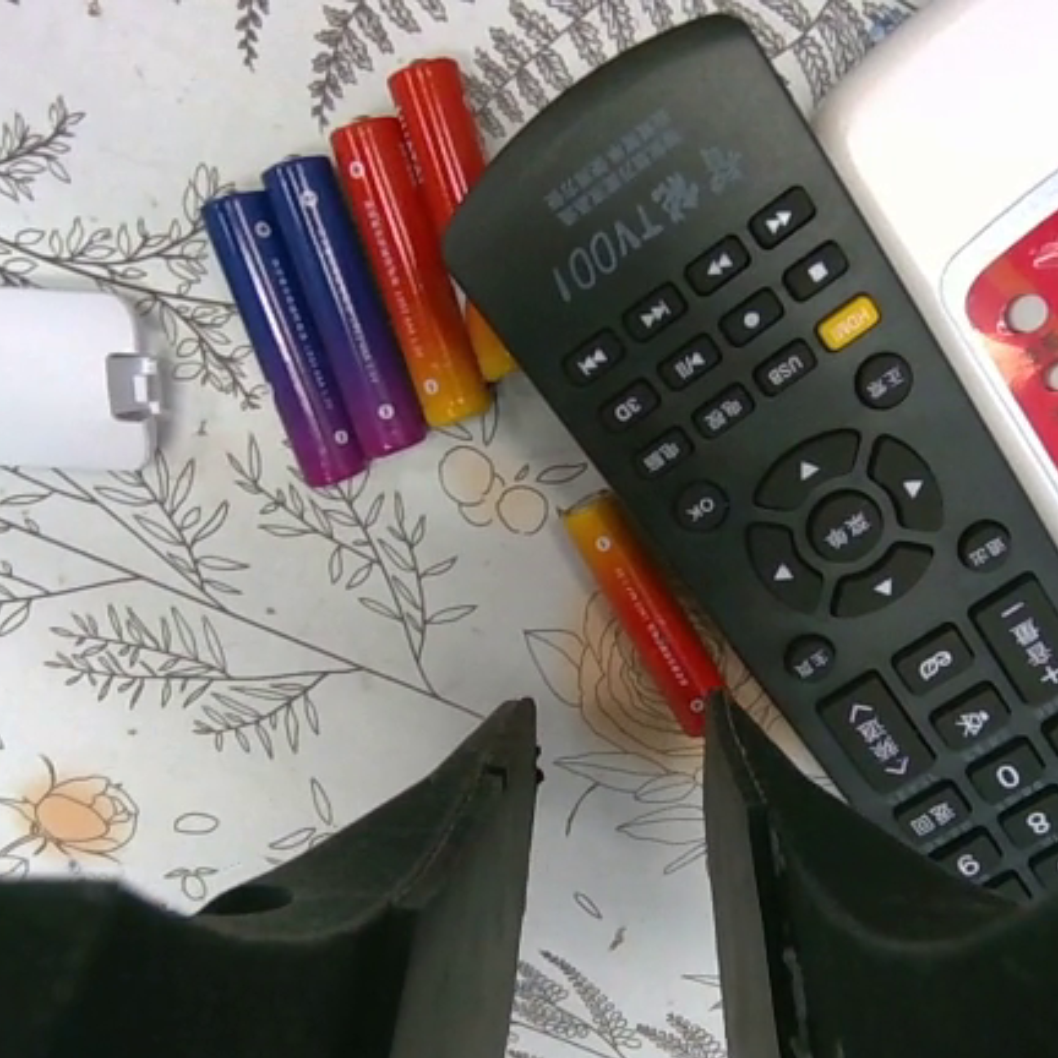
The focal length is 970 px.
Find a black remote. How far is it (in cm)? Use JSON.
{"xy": [667, 251], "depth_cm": 12.1}
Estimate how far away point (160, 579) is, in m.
0.16
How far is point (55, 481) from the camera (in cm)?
15.7
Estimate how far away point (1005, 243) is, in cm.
12.7
